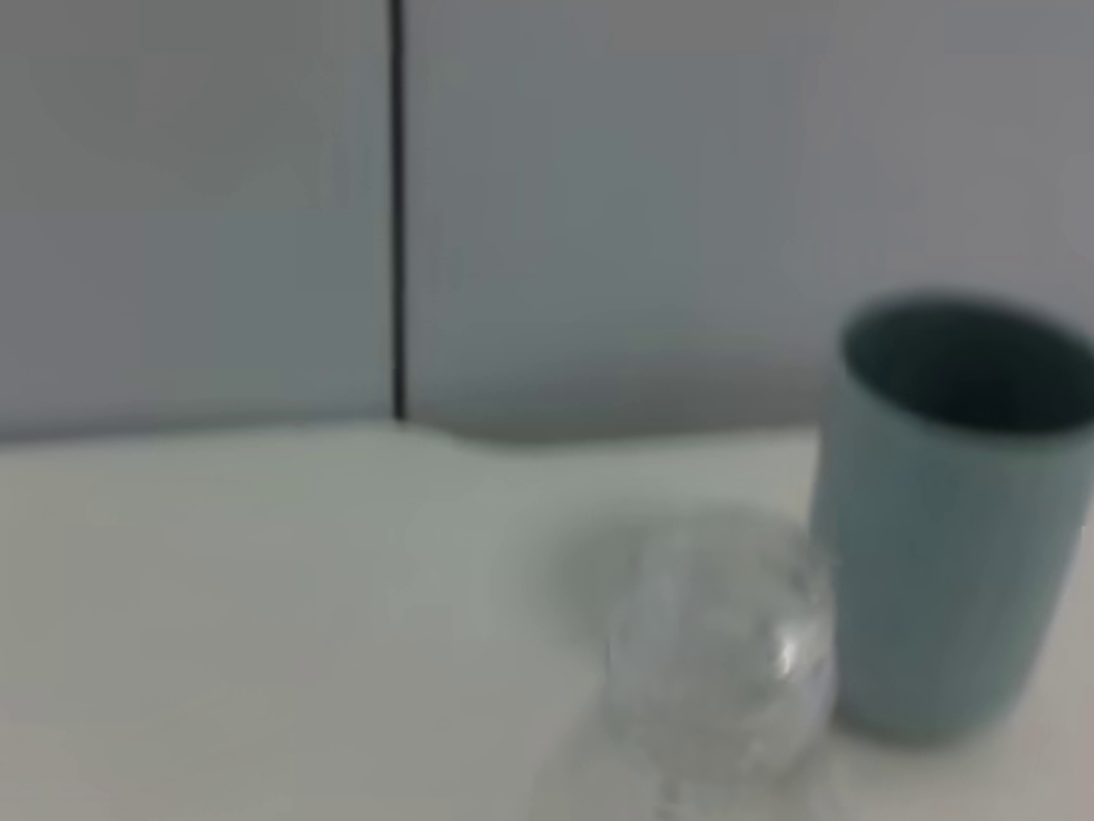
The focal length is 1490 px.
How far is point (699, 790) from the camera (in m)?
0.301
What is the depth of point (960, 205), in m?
0.566
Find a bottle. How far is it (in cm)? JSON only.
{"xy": [706, 736], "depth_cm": 30.1}
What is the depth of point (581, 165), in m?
0.533
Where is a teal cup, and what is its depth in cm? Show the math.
Location: (974, 409)
Opposite edges: (889, 739), (998, 302)
Span in the image = √((998 − 889)² + (739 − 302)²) = 450 px
Actual span ≈ 12.7 cm
Depth = focal length × actual span / span in the image = 1490 × 12.7 / 450 = 42.1 cm
